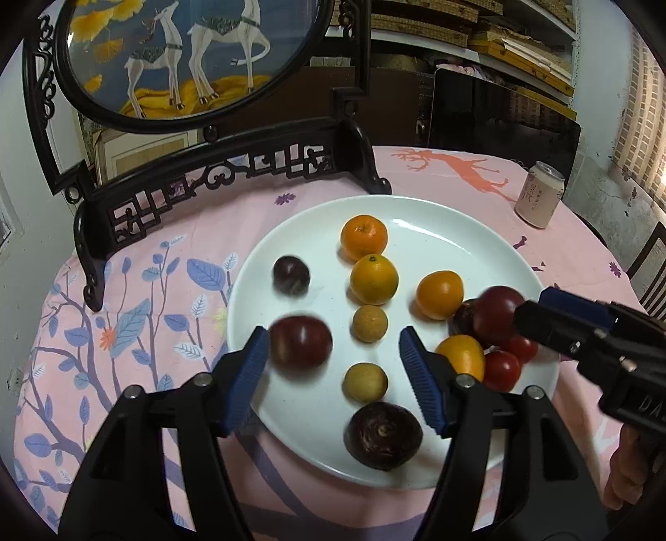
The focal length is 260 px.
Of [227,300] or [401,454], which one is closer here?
[401,454]

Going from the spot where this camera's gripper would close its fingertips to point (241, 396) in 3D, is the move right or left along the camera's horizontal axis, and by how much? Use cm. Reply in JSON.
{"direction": "left", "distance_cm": 3.1}

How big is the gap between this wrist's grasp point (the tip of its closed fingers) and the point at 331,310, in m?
0.063

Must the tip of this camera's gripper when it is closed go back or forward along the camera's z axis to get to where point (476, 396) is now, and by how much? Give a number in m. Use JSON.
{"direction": "back", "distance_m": 0.066}

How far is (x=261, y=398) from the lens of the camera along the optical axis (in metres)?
0.121

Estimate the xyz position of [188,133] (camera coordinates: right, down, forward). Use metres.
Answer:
(-0.567, -0.510, 0.792)

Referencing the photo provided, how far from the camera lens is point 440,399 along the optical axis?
0.070 m

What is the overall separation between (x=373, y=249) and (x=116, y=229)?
0.975ft

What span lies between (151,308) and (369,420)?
20.4 cm

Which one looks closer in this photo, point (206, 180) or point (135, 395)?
point (135, 395)

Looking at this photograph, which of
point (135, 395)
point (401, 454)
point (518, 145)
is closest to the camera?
point (135, 395)

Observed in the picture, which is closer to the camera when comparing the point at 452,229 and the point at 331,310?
the point at 331,310

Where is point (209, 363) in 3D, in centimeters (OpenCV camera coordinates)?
(-9.0, 7.2, 16.0)

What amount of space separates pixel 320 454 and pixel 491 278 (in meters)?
0.208

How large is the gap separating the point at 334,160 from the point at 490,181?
0.289 metres

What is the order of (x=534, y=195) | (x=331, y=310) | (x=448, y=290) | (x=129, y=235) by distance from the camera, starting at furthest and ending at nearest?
(x=534, y=195) > (x=129, y=235) > (x=331, y=310) > (x=448, y=290)

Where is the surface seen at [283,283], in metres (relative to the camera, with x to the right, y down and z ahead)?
(-0.036, 0.014, 0.185)

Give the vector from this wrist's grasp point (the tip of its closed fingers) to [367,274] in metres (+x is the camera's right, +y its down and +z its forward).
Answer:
(0.024, -0.027, 0.047)

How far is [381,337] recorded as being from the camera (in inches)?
6.61

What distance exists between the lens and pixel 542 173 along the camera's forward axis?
255mm

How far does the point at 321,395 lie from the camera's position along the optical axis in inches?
5.76

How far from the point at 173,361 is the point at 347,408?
13.2cm

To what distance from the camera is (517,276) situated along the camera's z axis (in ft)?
0.637

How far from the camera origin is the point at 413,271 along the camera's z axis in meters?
0.223

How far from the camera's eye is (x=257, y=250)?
7.80 inches

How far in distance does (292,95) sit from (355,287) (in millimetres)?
925

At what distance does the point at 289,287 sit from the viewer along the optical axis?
18.7 cm
